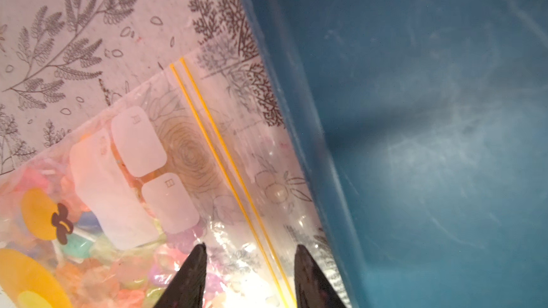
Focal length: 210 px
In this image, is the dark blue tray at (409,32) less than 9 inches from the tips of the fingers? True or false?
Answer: True.
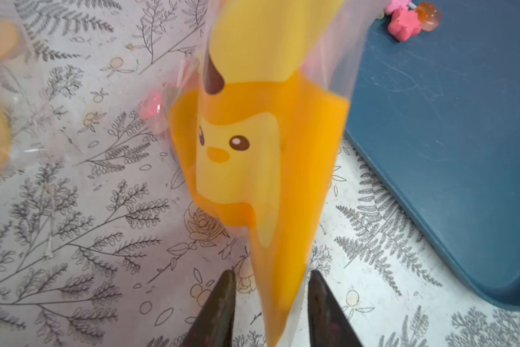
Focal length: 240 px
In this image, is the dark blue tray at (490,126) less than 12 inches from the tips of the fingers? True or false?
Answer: True.
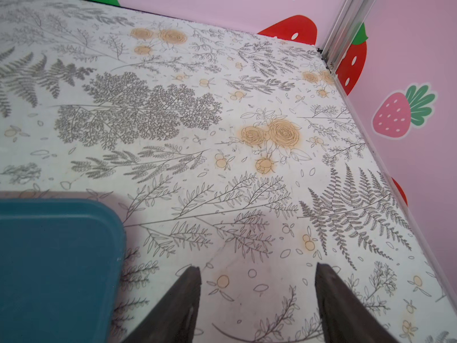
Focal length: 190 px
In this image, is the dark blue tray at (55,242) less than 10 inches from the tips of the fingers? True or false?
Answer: True.
